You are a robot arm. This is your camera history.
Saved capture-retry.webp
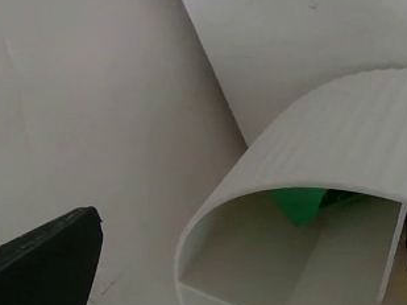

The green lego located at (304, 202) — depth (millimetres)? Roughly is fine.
About 181mm
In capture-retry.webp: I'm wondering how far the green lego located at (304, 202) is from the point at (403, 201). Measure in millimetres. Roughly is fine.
About 62mm
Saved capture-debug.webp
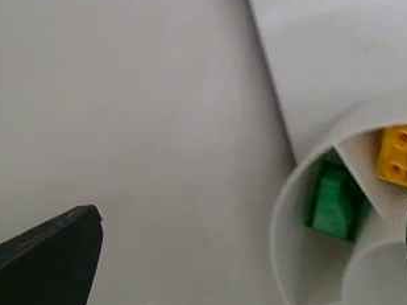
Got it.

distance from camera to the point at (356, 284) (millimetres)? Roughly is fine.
About 223mm
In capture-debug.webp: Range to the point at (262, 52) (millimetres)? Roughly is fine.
About 333mm
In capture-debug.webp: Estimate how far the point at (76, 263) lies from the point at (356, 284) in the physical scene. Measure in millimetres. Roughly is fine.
About 134mm
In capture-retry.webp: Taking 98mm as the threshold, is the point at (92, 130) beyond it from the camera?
Yep
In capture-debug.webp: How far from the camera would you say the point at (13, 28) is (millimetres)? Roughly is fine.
About 184mm
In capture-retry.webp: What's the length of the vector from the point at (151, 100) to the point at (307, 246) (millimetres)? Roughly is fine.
About 95mm
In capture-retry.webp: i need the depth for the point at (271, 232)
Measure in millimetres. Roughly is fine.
About 198mm
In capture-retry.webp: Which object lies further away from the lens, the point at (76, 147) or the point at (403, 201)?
The point at (76, 147)
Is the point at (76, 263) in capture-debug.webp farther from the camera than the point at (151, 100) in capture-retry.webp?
Nope
